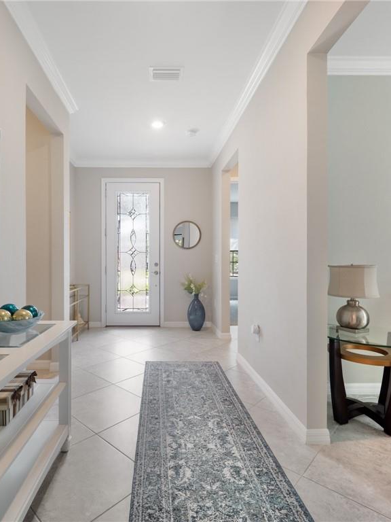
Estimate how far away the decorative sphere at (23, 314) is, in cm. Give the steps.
Edges: (11, 317), (31, 313)
Physical size ≈ 10.4 cm
Apparent size = √((31 − 11)² + (317 − 313)²) = 20 px
Focal length ≈ 280 px
Depth = focal length × physical size / apparent size = 280 × 10.4 / 20 = 145.6 cm
